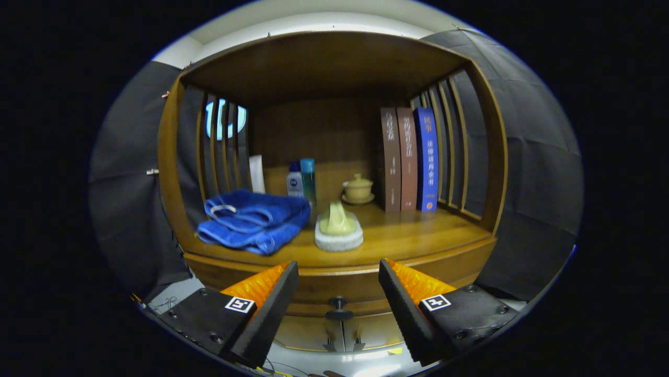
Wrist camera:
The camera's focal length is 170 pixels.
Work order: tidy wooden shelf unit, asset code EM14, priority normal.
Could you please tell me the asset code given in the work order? The asset code in the work order is EM14.
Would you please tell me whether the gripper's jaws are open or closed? Open
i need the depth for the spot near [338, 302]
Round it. 18 centimeters
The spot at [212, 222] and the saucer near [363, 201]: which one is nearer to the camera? The spot at [212, 222]
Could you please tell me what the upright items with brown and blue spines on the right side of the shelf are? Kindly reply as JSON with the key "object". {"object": "books"}
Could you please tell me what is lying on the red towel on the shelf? The towel is blue, not red.
